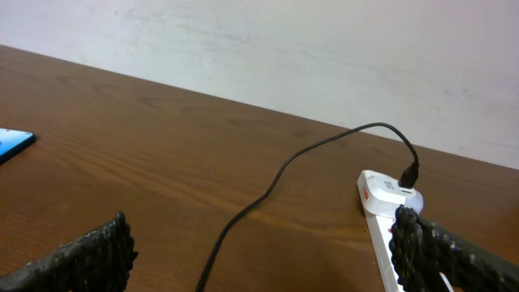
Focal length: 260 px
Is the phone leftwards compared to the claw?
yes
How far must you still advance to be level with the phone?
approx. 0.257 m
